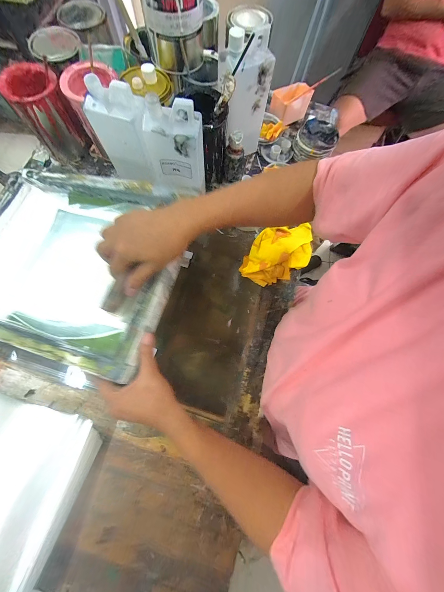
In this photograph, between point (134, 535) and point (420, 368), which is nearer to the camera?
point (420, 368)

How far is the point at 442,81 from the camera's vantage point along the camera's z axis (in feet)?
3.681

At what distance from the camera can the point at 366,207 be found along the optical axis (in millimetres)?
250

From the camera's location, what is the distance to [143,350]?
1.077 ft

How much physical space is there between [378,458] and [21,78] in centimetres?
83.9

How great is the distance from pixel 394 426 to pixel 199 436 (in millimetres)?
235

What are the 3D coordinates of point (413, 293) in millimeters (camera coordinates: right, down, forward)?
(167, -2, 188)

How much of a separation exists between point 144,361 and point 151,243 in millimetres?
177

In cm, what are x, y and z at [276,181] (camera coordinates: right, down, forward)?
(7.3, -15.4, 29.0)

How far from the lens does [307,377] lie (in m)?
0.272

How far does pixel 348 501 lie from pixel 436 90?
6.293 ft

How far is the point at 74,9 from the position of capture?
497mm

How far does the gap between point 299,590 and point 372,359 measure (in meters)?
0.262

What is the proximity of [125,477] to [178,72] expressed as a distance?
78.5 cm

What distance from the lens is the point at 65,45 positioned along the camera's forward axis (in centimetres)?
47.2

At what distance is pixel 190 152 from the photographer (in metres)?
0.384

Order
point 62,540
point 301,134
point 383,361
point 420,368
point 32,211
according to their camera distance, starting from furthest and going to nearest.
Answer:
point 301,134, point 32,211, point 62,540, point 383,361, point 420,368

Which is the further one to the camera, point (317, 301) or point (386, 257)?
point (317, 301)

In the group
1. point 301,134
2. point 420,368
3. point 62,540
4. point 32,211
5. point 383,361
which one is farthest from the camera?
point 301,134

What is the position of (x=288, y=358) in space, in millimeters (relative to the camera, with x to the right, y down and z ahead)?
(102, 96, 328)

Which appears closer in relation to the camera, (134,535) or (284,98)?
(134,535)

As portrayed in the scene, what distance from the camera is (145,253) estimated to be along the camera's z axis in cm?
28.3

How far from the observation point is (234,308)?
0.484 meters
